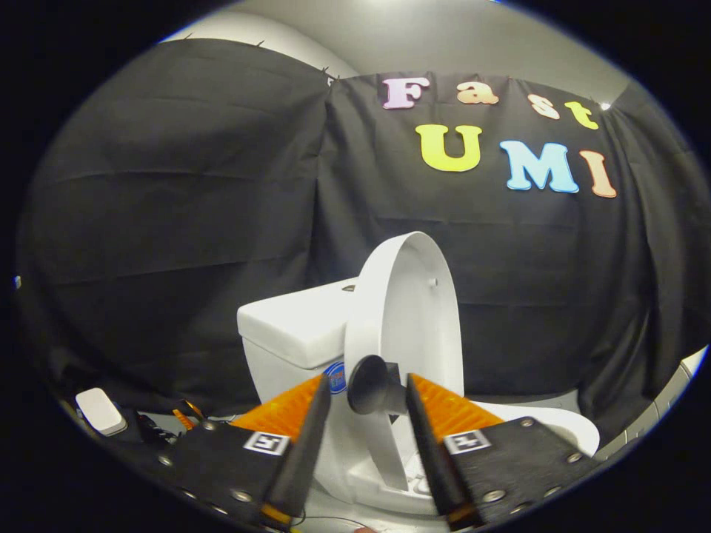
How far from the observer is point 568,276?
795 millimetres

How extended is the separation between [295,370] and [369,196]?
1.016m

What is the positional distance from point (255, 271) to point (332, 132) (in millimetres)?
916

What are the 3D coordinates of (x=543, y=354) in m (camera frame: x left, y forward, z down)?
(-0.887, 0.820, 0.471)

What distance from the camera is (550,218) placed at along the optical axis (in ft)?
2.743

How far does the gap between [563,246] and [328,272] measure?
1126 mm

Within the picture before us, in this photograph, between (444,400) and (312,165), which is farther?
(312,165)

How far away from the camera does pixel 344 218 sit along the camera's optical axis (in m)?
1.089

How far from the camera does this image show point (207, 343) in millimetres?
705

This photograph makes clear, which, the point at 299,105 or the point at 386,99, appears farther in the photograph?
the point at 386,99

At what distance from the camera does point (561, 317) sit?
79.9 cm

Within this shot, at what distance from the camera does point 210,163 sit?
2.315 ft

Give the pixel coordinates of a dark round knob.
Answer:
[372, 385]

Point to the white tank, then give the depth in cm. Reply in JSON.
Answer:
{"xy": [292, 326], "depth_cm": 18.9}

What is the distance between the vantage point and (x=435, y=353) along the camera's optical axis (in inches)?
17.22

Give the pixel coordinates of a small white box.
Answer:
(101, 411)

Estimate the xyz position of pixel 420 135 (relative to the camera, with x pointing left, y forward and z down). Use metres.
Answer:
(-0.327, 1.083, -0.809)

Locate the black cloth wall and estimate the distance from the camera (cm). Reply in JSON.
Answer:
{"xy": [188, 222], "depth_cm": 67.3}

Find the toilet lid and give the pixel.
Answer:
[410, 311]

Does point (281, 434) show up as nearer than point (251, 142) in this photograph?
Yes

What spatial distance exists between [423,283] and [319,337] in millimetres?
270

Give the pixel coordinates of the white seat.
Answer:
(558,422)

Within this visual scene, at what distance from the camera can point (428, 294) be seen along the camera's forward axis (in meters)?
0.424
